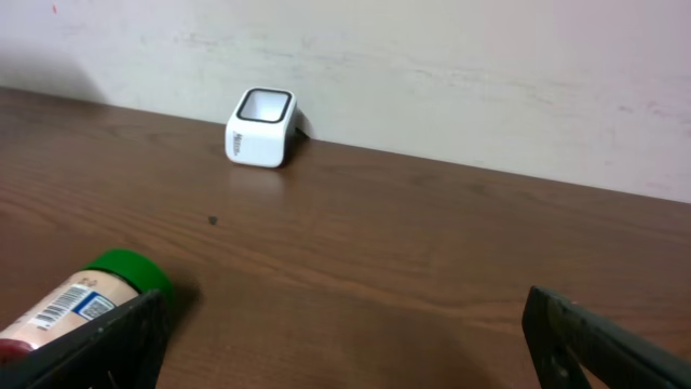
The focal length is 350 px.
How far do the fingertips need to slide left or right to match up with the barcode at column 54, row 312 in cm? left by 16.7 cm
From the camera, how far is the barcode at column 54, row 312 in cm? 20.1 cm
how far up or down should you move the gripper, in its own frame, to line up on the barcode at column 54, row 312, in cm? down by 7.5 cm
